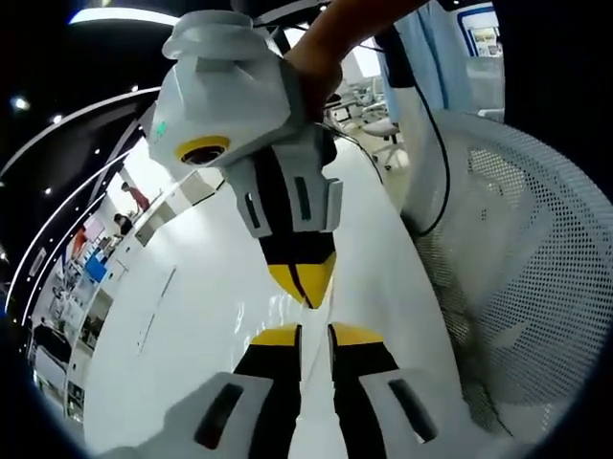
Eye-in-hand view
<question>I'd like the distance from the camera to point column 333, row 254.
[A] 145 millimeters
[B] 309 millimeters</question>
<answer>[A] 145 millimeters</answer>
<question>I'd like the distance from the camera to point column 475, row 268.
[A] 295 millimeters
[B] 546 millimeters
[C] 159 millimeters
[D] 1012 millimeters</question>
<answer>[C] 159 millimeters</answer>
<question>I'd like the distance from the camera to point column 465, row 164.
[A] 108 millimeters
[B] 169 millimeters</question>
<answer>[B] 169 millimeters</answer>
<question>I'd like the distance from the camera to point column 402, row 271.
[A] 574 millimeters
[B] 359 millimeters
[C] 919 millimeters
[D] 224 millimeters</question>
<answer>[D] 224 millimeters</answer>
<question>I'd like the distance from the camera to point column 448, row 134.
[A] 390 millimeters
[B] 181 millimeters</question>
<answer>[B] 181 millimeters</answer>
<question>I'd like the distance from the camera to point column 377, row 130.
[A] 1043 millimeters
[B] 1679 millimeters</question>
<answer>[B] 1679 millimeters</answer>
